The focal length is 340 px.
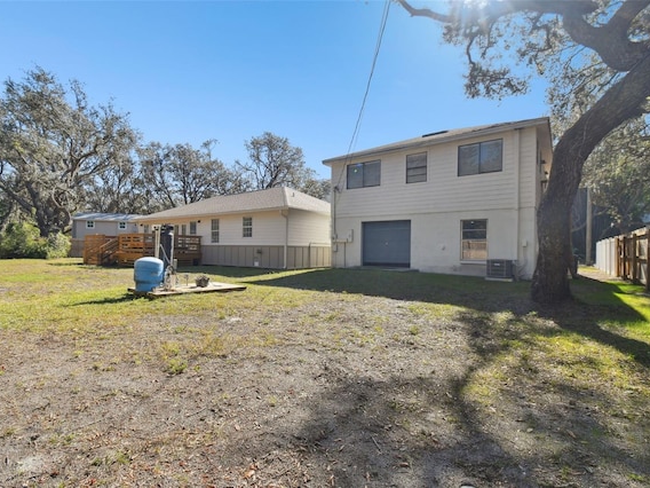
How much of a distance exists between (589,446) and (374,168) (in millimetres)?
13292

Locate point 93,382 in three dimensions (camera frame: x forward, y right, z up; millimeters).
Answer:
(3287, -2262, -1344)

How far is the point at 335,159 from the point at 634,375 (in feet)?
43.6

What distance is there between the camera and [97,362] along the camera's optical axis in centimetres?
378

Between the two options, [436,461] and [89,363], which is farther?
[89,363]

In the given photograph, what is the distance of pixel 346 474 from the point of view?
6.73 ft

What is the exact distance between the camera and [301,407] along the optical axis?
9.47 feet

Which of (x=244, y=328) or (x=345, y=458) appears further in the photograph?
(x=244, y=328)

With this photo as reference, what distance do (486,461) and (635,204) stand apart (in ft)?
121

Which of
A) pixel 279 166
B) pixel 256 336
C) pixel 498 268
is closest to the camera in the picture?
pixel 256 336

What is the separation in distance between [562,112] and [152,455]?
1542cm

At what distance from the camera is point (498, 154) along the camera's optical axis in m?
12.0

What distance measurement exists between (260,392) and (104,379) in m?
1.61

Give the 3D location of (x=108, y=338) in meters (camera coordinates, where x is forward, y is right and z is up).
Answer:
(4.66, -3.00, -1.30)

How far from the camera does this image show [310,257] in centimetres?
1724

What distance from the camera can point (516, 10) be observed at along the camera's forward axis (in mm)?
7788

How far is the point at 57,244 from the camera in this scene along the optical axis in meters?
25.0

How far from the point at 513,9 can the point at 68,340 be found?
10.5 meters

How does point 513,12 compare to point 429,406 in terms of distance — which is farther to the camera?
point 513,12

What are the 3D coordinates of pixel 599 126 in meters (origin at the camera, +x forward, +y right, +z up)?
(6.74, 5.24, 2.25)

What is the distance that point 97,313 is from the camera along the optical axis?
242 inches

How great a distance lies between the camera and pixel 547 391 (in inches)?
130

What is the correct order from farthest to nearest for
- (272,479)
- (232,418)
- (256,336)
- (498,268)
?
(498,268)
(256,336)
(232,418)
(272,479)
